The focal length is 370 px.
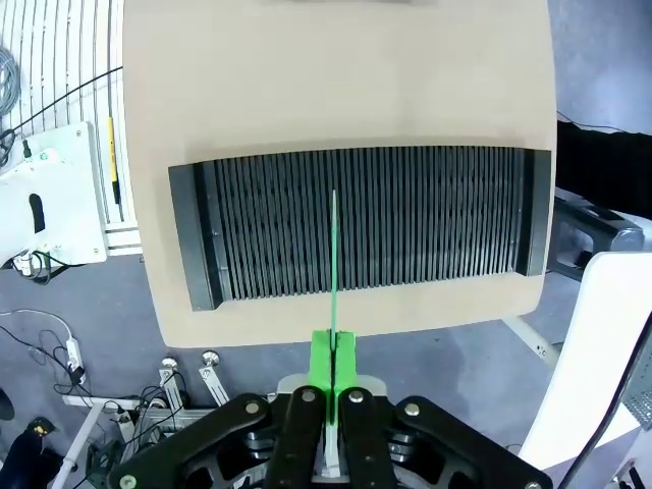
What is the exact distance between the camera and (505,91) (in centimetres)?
42.7

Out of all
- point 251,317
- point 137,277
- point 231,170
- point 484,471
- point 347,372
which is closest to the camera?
point 484,471

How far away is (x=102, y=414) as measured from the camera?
154.0 centimetres

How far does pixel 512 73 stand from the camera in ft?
1.375

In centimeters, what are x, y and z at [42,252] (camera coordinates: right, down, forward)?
(-46.6, -0.2, 46.9)

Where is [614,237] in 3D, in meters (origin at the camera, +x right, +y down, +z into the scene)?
(1.087, -0.059, 1.072)

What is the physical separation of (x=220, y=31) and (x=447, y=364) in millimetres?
1636

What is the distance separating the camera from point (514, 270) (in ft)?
1.578

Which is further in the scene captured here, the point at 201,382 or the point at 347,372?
the point at 201,382

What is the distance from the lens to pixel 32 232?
0.390 m

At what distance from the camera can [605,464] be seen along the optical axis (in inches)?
79.60

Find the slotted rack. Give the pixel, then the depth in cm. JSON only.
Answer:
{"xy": [408, 219], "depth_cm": 44.5}

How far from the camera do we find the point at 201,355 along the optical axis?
150.2 cm

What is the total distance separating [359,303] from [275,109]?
0.907ft

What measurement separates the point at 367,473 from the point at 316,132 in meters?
0.402

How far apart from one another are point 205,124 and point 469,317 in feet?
1.510

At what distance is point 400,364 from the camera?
1.581 meters

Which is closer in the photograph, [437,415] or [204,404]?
[437,415]
